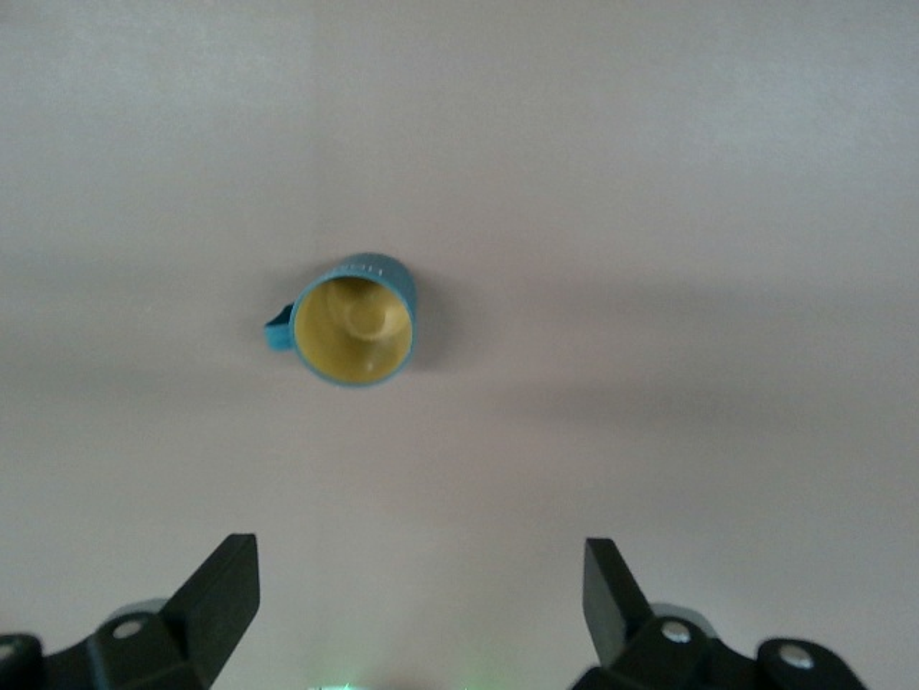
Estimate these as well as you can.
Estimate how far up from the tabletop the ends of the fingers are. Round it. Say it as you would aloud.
thirty-two centimetres

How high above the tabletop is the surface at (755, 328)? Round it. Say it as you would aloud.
zero centimetres

